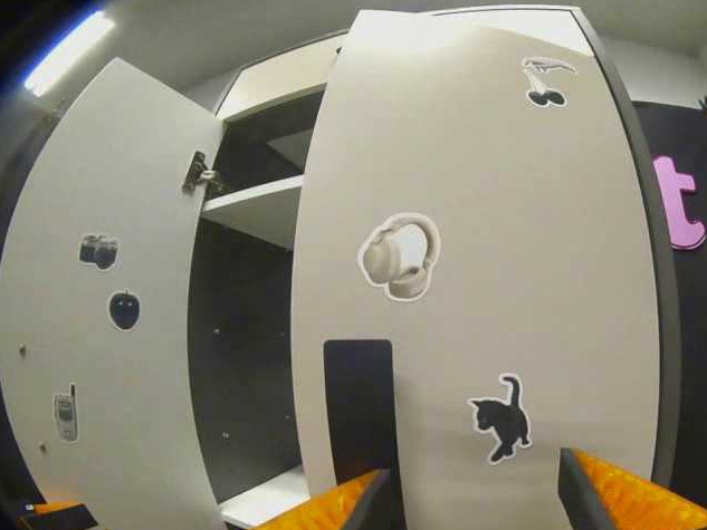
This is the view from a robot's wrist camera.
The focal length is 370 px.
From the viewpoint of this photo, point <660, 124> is 65.7 cm away.
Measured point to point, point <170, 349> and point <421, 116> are 36.6 cm apart.
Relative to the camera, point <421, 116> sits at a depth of 26.0 cm.
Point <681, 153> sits 60.9 cm from the camera.
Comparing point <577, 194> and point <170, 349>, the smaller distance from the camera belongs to point <577, 194>.
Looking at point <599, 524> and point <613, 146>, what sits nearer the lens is point <599, 524>.
